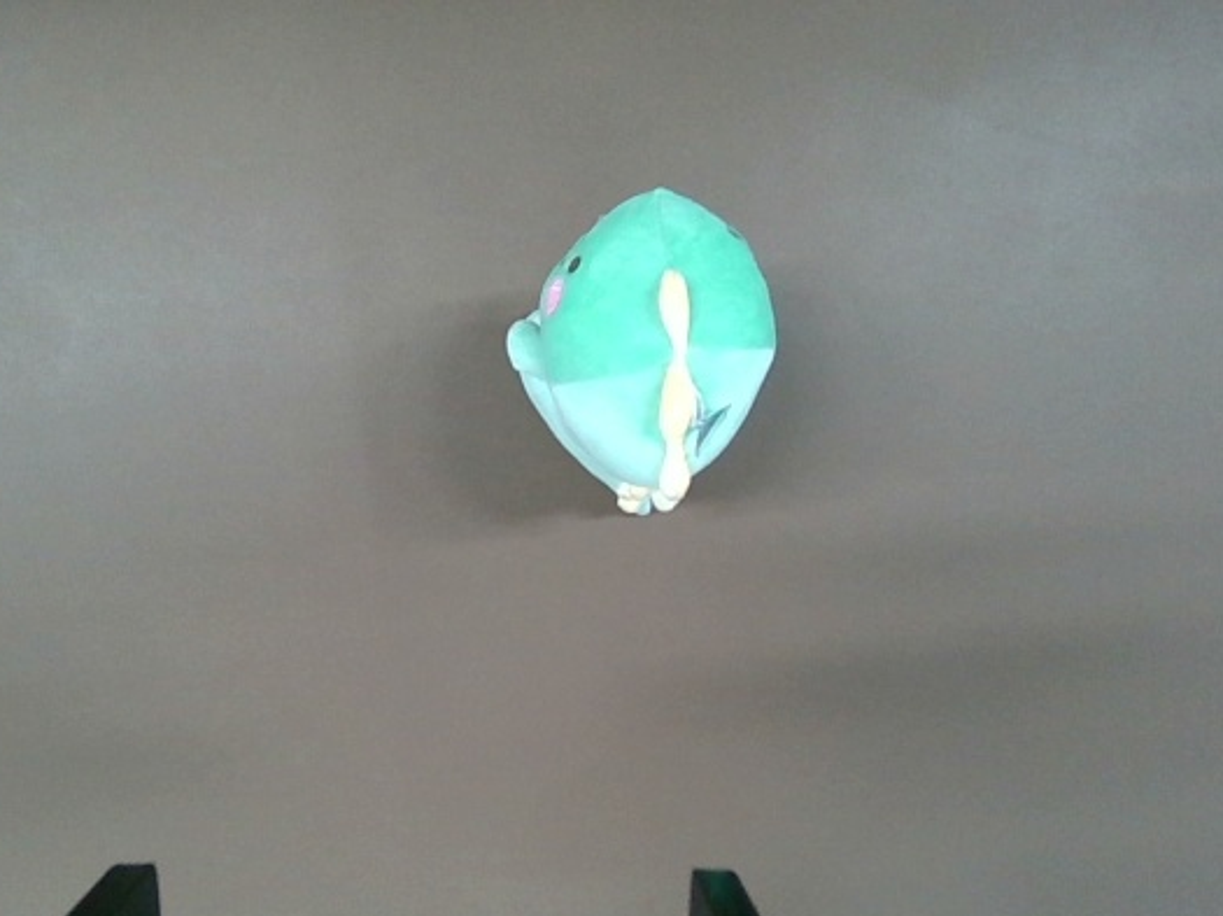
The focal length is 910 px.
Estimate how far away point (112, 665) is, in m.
0.595
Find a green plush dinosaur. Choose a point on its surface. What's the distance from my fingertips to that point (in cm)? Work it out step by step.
Where the fingertips would meet: at (433, 891), depth: about 16.4 cm
Green plush dinosaur: at (644, 350), depth: about 36.8 cm
Ahead = object depth - fingertip depth = 36.8 - 16.4 = 20.4 cm
Right of the fingertips: about 7.3 cm
Down from the fingertips: about -14.6 cm
Straight-line distance = sqrt(ahead^2 + right^2 + down^2) = sqrt(20.4^2 + 7.3^2 + (-14.6)^2) = 26.1 cm
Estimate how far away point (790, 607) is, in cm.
57.0
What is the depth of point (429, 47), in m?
0.513
